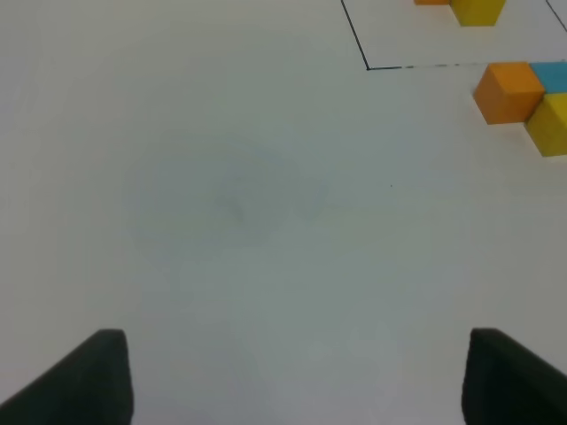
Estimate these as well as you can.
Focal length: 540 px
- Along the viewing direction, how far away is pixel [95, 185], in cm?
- Estimated at 41.7 cm.
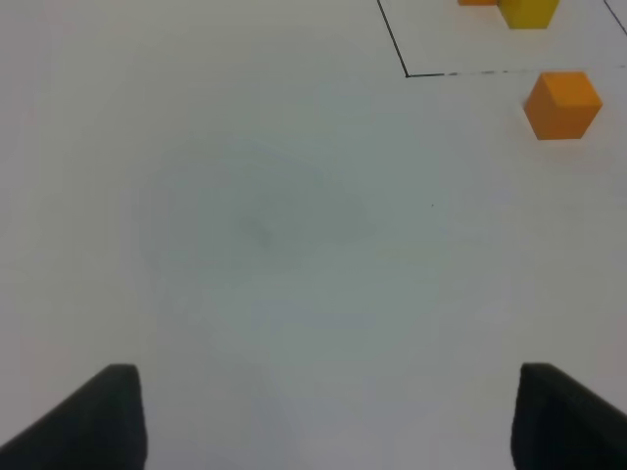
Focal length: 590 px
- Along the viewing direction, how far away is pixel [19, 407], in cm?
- Estimated at 32.7 cm.
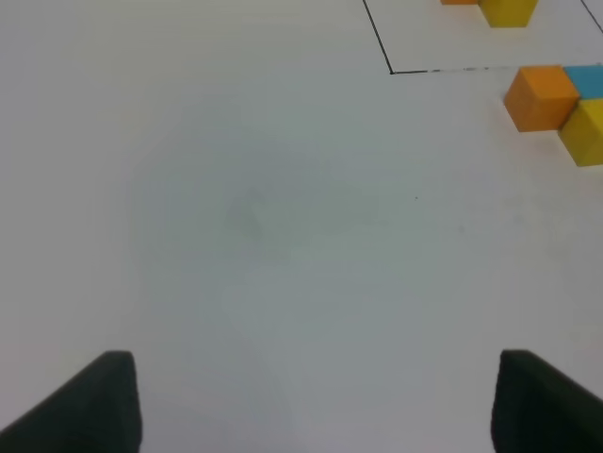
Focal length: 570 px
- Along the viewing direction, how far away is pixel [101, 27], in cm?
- Estimated at 53.5 cm.
